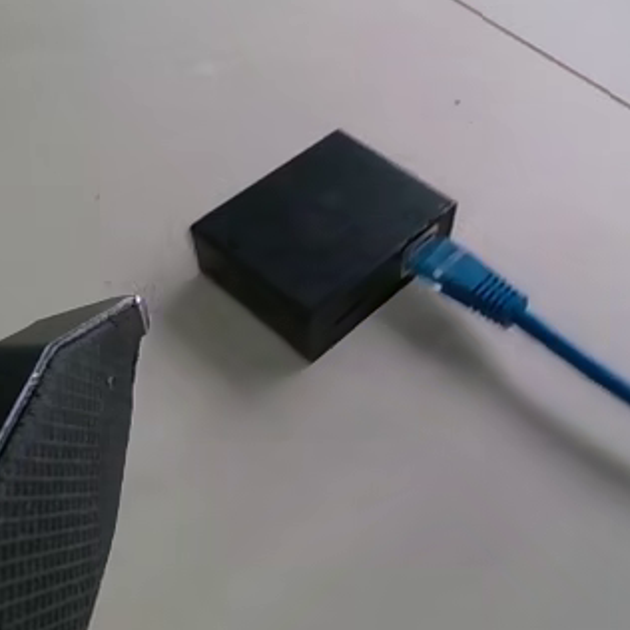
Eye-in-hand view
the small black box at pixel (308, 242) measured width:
2.2in.
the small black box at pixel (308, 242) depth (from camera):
7.9in.
